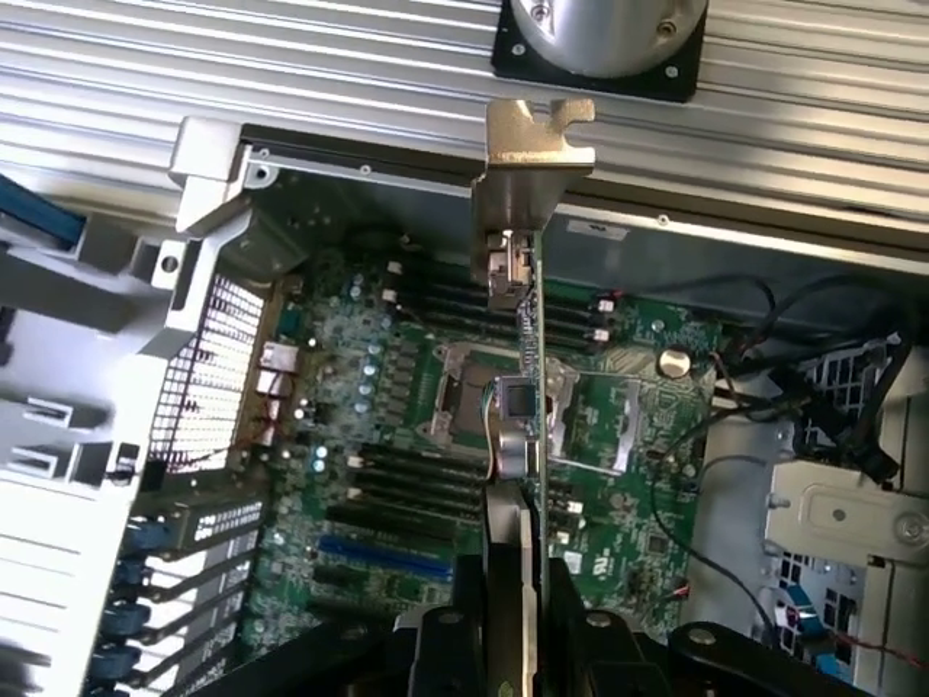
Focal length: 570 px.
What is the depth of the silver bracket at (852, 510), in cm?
29.7
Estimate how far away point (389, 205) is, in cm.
30.1
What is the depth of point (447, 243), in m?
0.369
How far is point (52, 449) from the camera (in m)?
0.417
